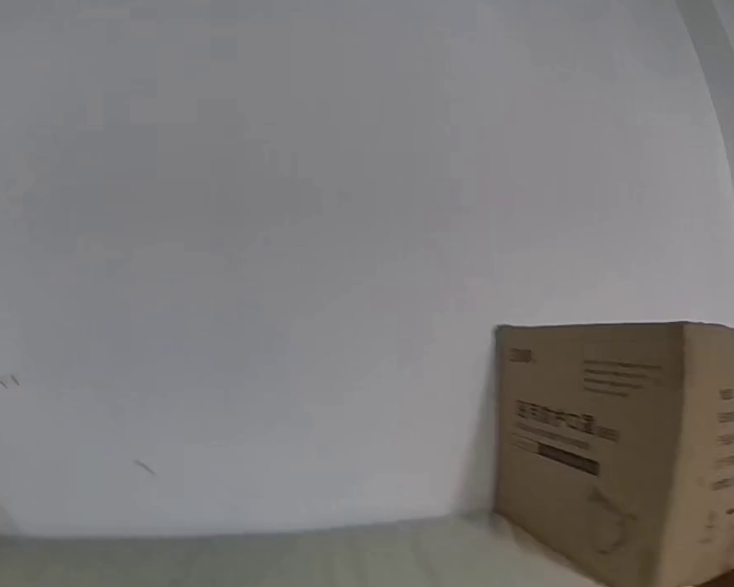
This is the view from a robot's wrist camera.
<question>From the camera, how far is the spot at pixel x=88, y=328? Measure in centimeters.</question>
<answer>95.4 centimeters</answer>
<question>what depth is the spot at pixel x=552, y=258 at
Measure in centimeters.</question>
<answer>134.9 centimeters</answer>
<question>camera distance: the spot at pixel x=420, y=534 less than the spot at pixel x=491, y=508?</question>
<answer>yes</answer>
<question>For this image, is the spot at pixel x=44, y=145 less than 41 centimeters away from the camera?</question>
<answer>no</answer>
